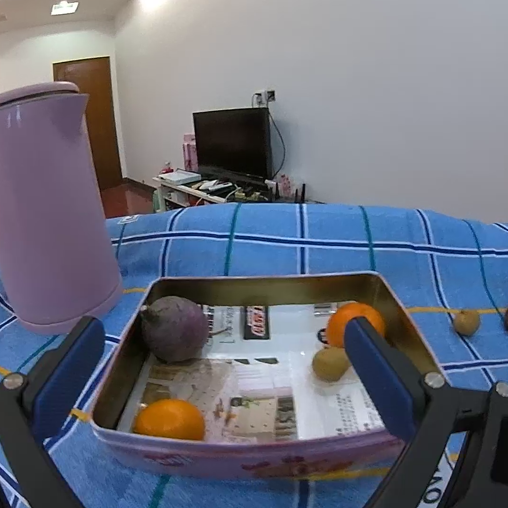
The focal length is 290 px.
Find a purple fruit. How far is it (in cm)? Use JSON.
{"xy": [174, 326], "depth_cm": 19.1}
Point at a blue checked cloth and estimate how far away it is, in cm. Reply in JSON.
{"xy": [440, 262], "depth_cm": 25.9}
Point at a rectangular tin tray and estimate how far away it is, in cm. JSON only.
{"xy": [316, 456], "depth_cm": 10.4}
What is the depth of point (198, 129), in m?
2.08
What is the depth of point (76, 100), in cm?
20.0
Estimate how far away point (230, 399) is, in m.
0.17
